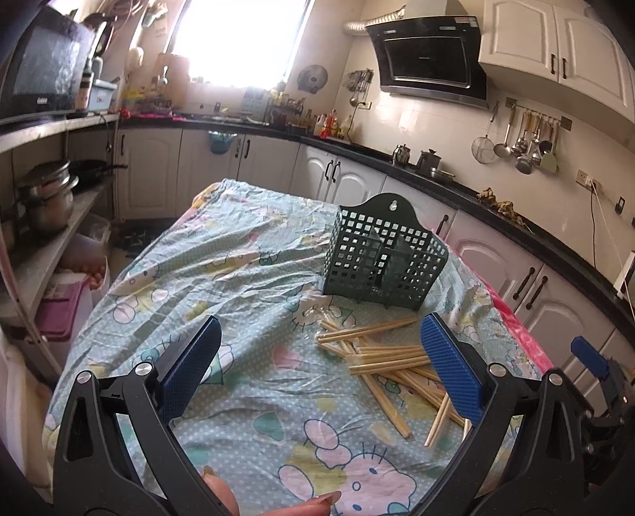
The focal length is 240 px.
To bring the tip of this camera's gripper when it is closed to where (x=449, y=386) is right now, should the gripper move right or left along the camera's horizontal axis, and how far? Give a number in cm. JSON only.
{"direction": "right", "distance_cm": 5.1}

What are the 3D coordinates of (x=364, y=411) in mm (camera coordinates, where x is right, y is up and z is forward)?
(46, -154, 199)

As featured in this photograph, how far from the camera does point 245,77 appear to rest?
1602 millimetres

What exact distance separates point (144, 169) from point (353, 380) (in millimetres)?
1528

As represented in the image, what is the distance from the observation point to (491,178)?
1.073 metres

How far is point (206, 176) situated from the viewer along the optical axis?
4.533 feet

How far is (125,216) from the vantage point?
1185mm

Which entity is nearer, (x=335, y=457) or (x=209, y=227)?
(x=335, y=457)

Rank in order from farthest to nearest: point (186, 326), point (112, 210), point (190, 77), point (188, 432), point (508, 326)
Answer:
point (190, 77) → point (112, 210) → point (508, 326) → point (186, 326) → point (188, 432)

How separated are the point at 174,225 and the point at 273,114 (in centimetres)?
178.3

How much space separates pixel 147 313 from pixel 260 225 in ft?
1.005

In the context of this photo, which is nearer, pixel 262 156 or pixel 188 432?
pixel 188 432

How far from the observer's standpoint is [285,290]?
13.60 inches

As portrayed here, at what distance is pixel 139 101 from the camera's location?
1.140m

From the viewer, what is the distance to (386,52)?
128.3cm

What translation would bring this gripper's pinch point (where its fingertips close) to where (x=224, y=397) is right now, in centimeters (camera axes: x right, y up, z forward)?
(-8.3, -9.5, 5.1)

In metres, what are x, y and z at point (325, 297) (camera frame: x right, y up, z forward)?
(0.012, -0.063, 0.349)

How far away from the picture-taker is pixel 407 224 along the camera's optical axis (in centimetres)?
38.7

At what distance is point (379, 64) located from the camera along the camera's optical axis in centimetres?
141.4

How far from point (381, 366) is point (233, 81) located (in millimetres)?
2179

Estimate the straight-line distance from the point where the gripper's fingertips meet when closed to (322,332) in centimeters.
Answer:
17.6

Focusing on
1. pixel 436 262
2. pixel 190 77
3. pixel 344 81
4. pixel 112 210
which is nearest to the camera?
pixel 436 262

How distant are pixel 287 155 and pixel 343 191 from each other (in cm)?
57.1

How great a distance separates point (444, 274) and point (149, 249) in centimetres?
62.4

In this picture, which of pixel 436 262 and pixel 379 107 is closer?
pixel 436 262

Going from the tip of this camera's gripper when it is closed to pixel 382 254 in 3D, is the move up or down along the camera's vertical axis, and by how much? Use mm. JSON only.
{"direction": "up", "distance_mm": 32}

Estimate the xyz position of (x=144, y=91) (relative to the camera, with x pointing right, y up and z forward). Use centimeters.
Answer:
(-124.4, 116.2, 113.4)
